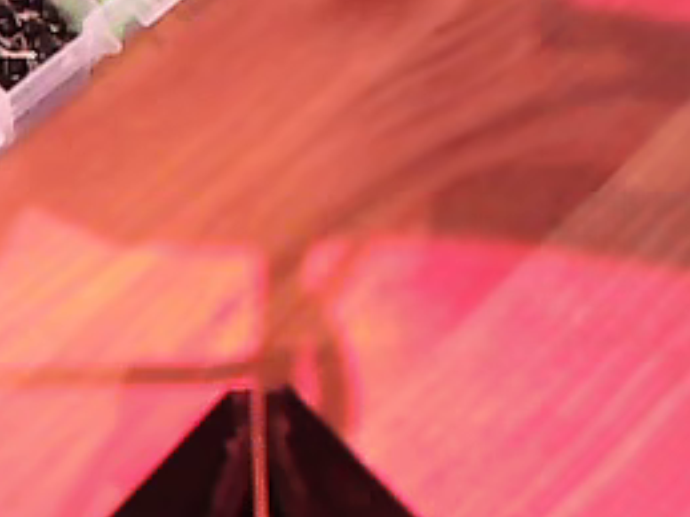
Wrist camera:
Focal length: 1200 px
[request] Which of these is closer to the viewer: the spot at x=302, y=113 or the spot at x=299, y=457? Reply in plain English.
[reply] Closer: the spot at x=299, y=457
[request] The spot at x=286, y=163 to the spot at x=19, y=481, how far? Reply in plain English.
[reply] Estimated: 7.7 centimeters.
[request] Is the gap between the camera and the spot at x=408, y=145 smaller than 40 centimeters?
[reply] Yes
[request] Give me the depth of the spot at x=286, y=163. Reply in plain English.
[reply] 23.4 centimeters.
